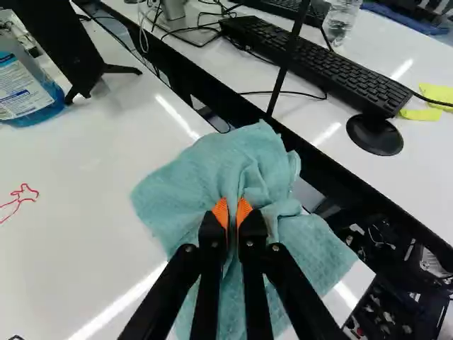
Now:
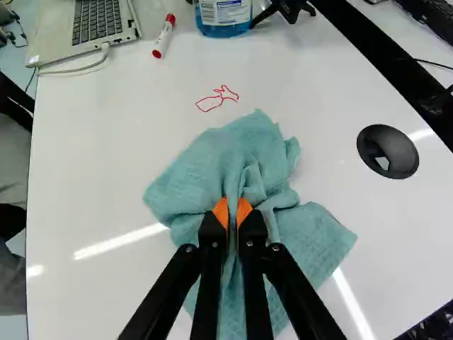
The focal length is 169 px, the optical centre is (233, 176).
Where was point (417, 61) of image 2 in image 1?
[242, 95]
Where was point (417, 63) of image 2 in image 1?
[241, 96]
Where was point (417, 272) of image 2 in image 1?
out of view
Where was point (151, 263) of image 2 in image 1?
out of view
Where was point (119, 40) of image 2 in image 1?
out of view
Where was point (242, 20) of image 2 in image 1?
[46, 104]
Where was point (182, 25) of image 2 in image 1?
out of view
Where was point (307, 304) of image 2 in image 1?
on the gripper
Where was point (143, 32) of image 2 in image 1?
out of view
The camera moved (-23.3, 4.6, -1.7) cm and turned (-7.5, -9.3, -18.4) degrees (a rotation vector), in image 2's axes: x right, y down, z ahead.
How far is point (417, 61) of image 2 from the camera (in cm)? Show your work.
Match in image 1: (242, 95)
Lens distortion: too large to triangulate
Depth ~ 30.7 cm
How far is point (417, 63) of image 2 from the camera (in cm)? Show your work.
Match in image 1: (241, 96)
Lens distortion: too large to triangulate
Depth ~ 30.6 cm
